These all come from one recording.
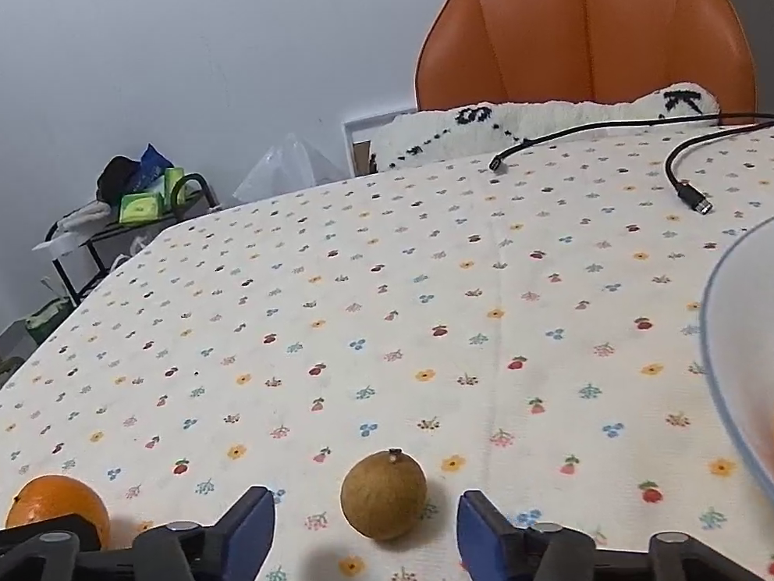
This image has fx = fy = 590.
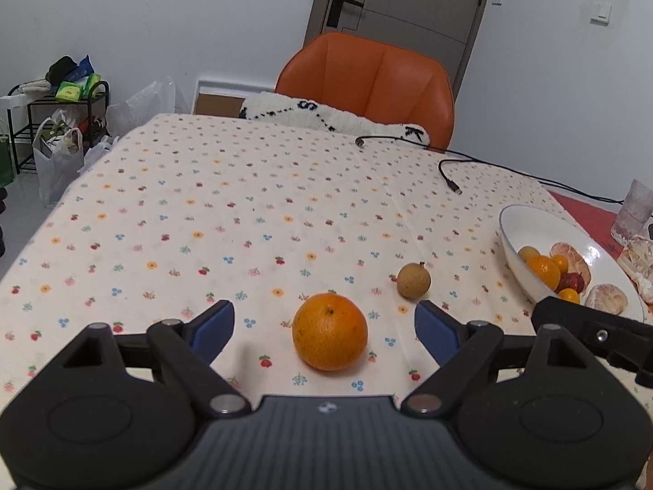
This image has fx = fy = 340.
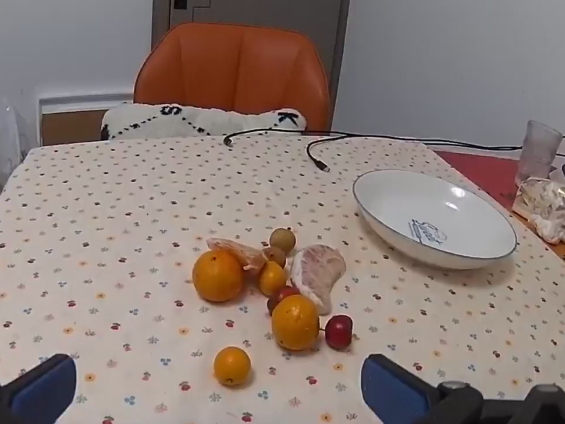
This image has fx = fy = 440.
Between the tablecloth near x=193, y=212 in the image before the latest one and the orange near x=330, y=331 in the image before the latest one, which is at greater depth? The tablecloth, it's more distant.
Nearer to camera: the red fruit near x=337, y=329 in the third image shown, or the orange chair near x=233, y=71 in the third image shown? Closer: the red fruit
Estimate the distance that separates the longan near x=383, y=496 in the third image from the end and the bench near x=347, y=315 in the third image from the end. It comes to 13.9 cm.
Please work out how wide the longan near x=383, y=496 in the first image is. About 2.7 cm across.
